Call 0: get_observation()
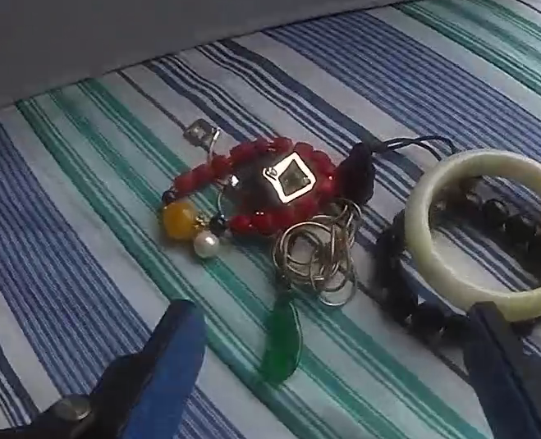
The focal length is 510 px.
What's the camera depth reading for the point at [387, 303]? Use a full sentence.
The estimated depth of the point at [387, 303] from the camera is 201 mm.
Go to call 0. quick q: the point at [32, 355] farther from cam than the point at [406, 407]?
Yes.
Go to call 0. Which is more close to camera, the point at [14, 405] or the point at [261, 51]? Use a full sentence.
Out of the point at [14, 405] and the point at [261, 51], closest to the camera is the point at [14, 405].
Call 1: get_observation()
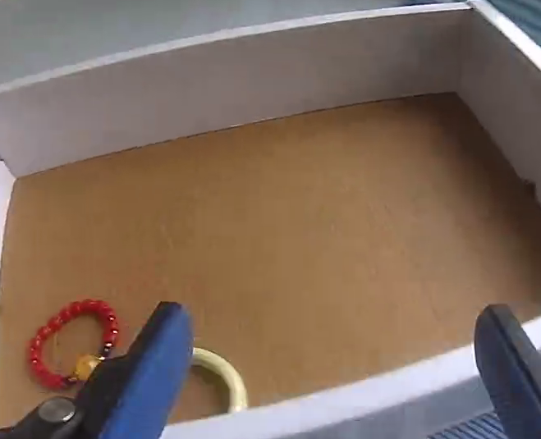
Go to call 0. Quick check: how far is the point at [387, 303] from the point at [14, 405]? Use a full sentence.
The Euclidean distance from the point at [387, 303] to the point at [14, 405] measures 176 mm.
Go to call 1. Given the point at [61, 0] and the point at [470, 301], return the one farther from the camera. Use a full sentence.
For the point at [61, 0] versus the point at [470, 301], the deeper object is the point at [61, 0].
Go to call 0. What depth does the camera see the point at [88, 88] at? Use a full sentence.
Measured from the camera, the point at [88, 88] is 287 mm away.
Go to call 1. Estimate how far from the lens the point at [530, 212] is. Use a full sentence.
The distance between the lens and the point at [530, 212] is 370 mm.
